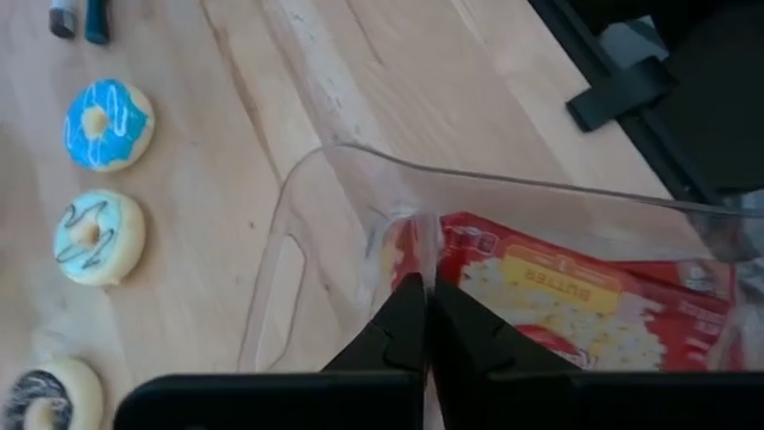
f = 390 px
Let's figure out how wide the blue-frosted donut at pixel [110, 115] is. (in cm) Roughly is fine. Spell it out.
Eight centimetres.

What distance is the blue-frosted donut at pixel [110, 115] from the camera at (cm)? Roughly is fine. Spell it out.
Thirty-three centimetres.

